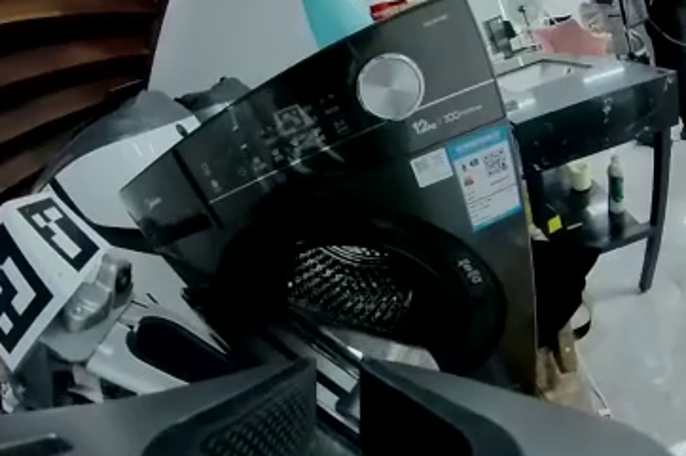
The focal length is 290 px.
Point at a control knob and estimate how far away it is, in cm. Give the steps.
Location: (389, 84)
Edges: (391, 53), (391, 120)
Apparent size = 120 − 53 = 67 px
True size ≈ 6.3 cm
Distance = focal length × true size / apparent size = 290 × 6.3 / 67 = 27.3 cm
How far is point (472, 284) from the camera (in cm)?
38.4
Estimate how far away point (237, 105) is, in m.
0.302
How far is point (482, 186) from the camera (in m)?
0.299
